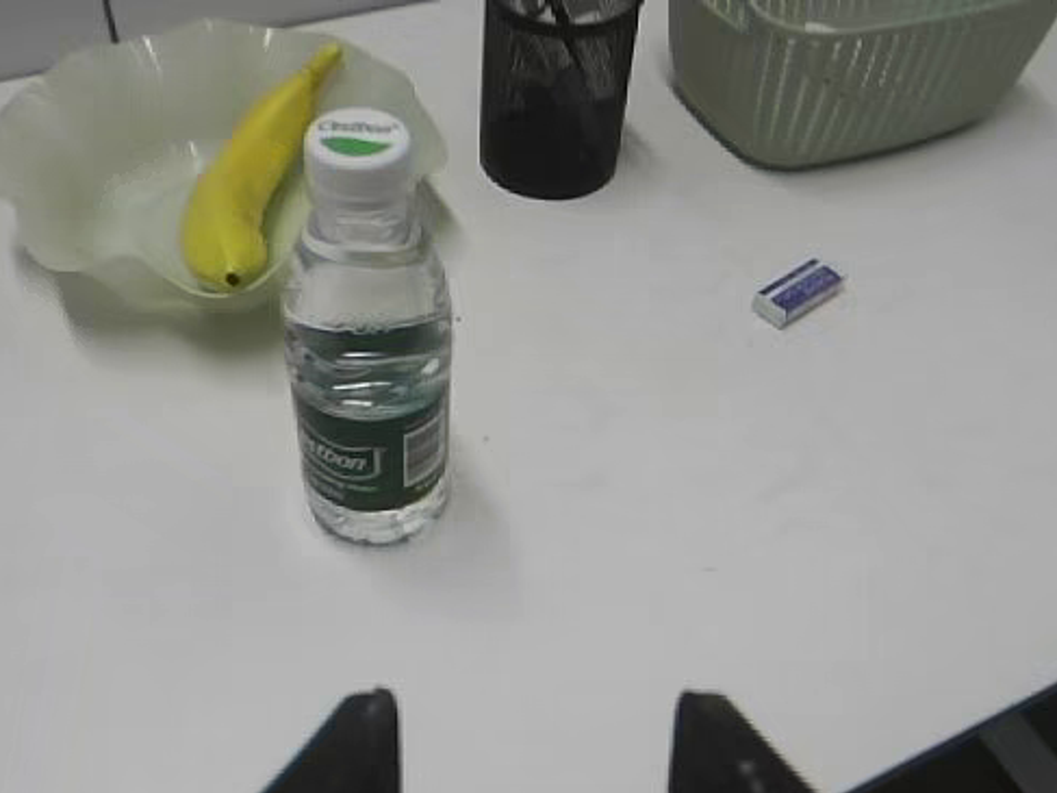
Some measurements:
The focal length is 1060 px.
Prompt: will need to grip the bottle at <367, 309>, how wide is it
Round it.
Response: It measures about 5 cm.

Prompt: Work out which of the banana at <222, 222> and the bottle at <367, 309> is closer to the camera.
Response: The bottle, it seems.

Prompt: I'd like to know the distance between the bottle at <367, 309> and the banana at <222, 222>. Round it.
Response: approx 17 cm

